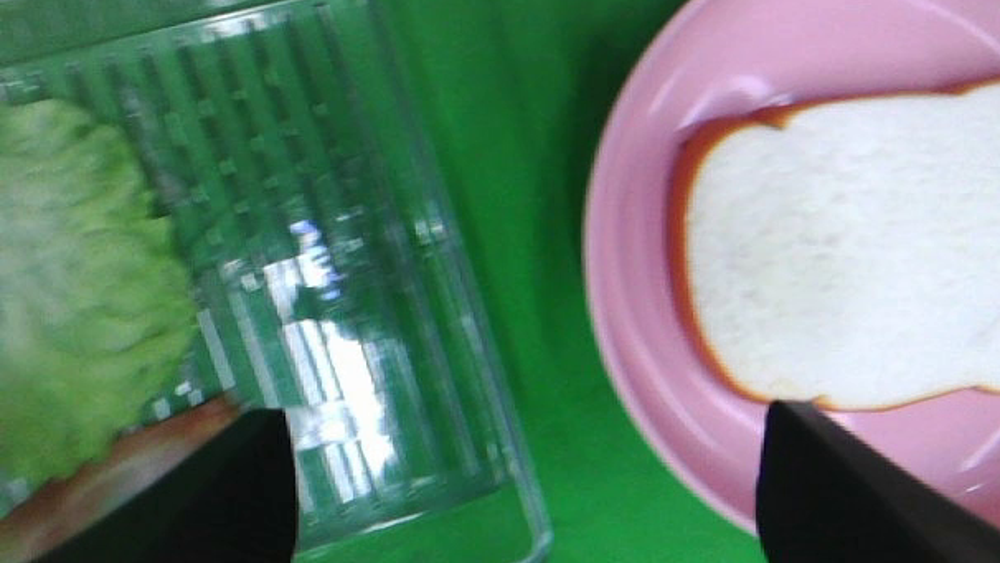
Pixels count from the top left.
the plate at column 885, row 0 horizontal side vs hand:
right
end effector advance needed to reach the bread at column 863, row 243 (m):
0.138
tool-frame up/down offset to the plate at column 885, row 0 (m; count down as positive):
-0.053
